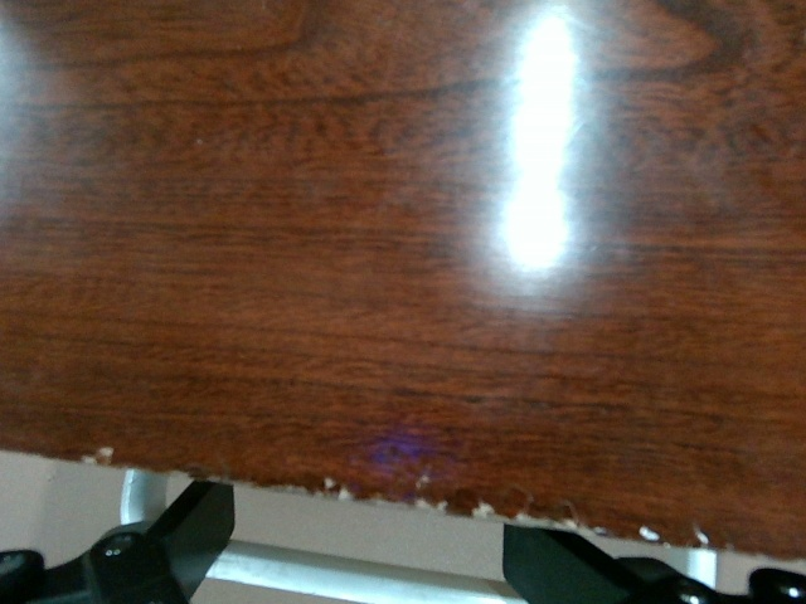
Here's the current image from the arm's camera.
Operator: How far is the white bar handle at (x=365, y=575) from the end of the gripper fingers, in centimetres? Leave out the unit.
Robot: 2.8
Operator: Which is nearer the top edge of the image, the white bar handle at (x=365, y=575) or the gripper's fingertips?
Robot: the gripper's fingertips
